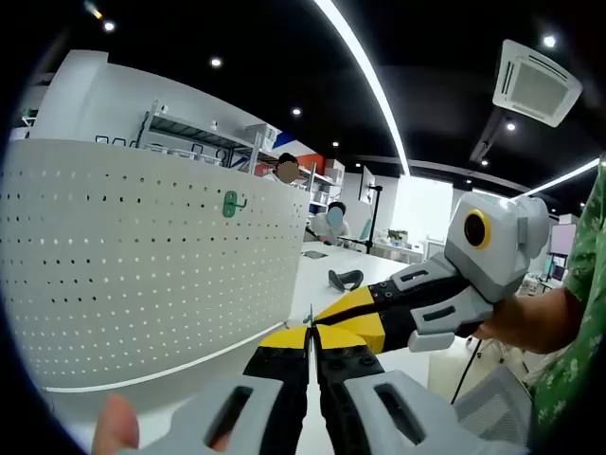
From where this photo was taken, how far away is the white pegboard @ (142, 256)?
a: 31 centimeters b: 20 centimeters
b: 20 centimeters
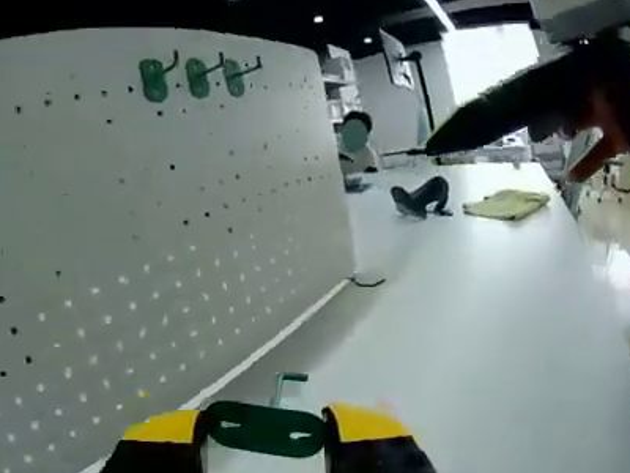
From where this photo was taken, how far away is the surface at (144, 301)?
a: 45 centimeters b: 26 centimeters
b: 26 centimeters
